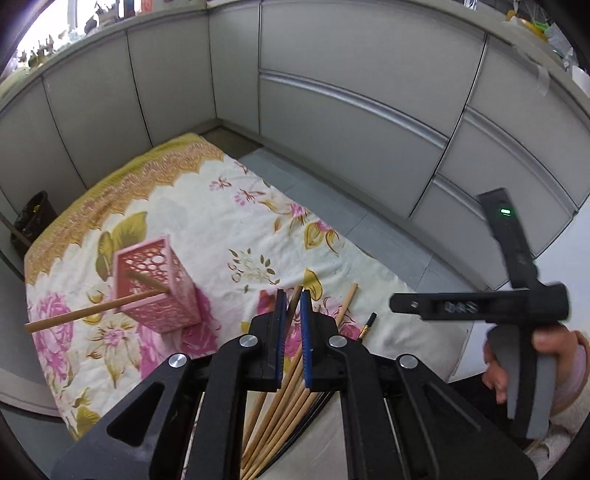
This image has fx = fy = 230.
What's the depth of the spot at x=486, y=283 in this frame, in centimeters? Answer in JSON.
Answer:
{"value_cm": 57.1}
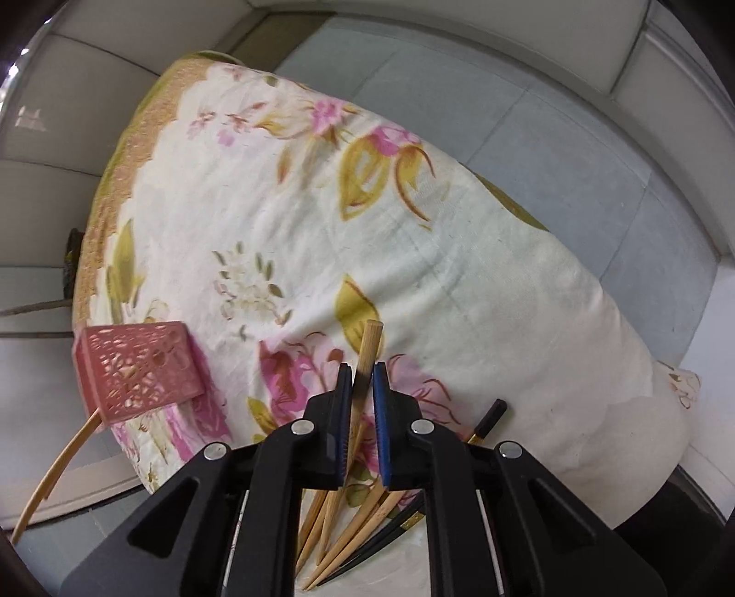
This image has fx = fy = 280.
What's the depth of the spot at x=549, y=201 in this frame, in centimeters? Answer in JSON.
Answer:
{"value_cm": 37.2}
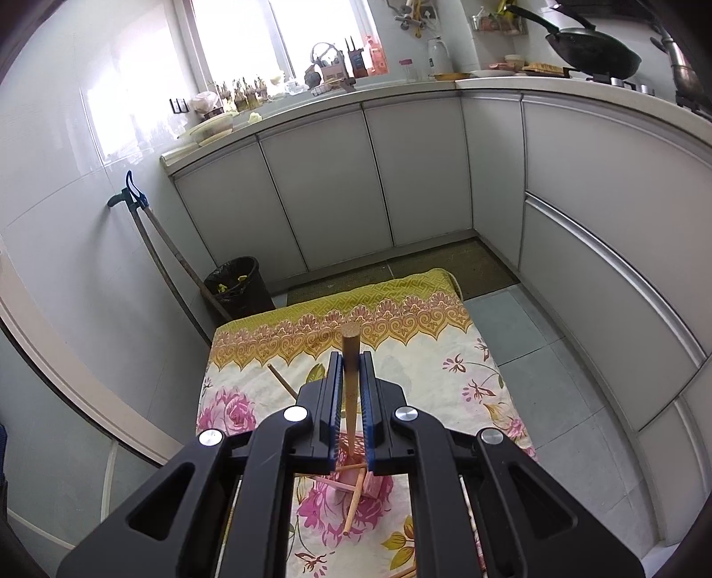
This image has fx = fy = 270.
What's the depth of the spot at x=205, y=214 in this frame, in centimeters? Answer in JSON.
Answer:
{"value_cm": 100.4}
